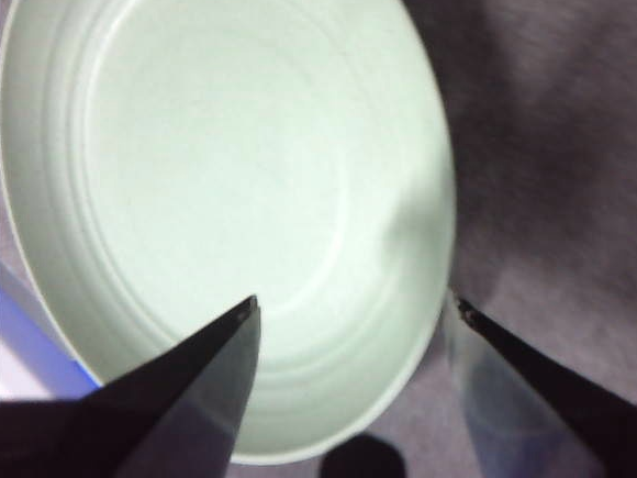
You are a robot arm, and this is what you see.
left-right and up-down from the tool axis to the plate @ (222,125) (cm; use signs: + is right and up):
[-4.9, 3.6]
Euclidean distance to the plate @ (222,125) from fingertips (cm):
9.3
